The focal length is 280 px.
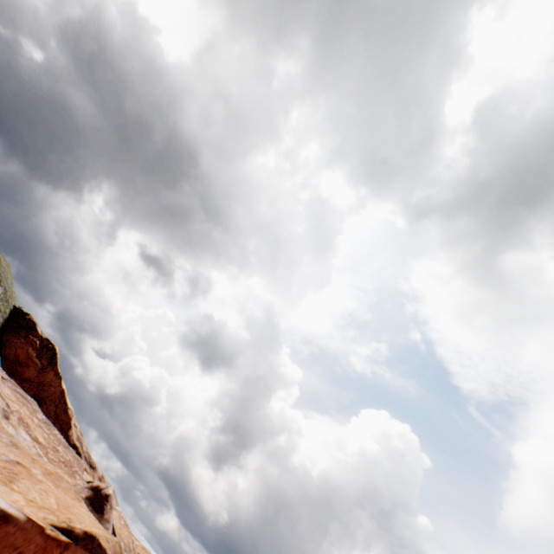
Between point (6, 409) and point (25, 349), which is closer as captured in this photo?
point (6, 409)

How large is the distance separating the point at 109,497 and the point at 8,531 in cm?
2187

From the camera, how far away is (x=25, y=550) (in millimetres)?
8266

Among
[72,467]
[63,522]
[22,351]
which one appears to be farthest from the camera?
[22,351]

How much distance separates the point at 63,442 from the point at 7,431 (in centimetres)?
2413

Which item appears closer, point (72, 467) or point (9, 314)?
point (72, 467)

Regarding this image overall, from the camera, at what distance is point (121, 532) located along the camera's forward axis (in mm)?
30188

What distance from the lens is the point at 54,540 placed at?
894cm

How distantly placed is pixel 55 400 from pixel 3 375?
54.3 ft

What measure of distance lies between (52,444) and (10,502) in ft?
93.7

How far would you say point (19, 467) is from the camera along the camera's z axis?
11047 millimetres

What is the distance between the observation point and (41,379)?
44438 mm

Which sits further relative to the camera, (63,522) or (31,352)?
(31,352)

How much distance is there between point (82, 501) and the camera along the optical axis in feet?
45.6

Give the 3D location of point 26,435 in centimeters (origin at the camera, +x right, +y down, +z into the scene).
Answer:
(-1624, 1029, 1795)

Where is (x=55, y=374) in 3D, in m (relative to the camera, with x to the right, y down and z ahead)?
(-36.78, 16.19, 46.06)

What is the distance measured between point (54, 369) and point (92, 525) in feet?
152

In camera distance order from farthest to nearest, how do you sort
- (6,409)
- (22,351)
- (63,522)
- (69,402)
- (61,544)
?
(69,402) → (22,351) → (6,409) → (63,522) → (61,544)

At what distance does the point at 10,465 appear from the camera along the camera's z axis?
10.7 m

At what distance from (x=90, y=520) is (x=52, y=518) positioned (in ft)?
11.4

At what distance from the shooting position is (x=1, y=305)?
43438mm

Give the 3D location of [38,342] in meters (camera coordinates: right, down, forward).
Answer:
(-40.63, 11.13, 47.19)

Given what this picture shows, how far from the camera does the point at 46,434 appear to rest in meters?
30.2
